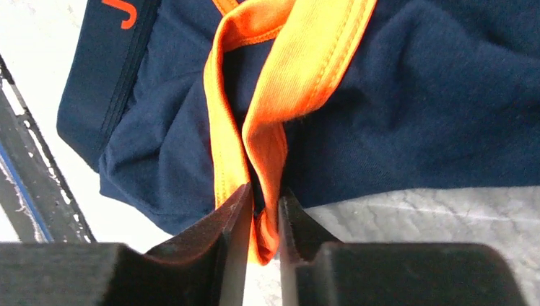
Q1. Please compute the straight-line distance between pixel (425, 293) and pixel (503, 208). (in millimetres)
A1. about 112 millimetres

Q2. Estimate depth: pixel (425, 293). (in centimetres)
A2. about 3.0 centimetres

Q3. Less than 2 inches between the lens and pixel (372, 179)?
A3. no

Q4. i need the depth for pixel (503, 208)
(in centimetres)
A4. about 11.6 centimetres

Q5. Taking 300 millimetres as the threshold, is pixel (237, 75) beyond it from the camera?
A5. no

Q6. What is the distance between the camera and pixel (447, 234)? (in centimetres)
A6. about 12.8 centimetres

